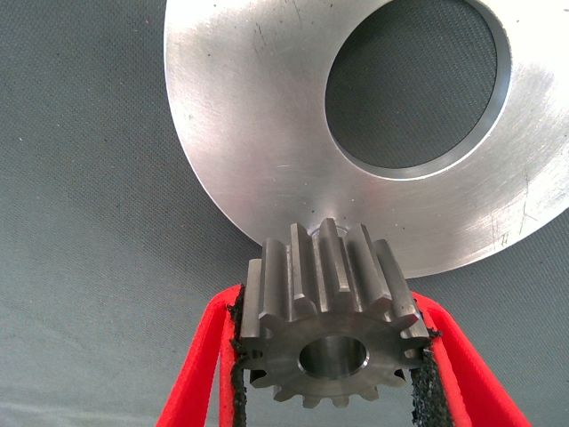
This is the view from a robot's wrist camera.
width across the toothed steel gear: 3.8 centimeters.
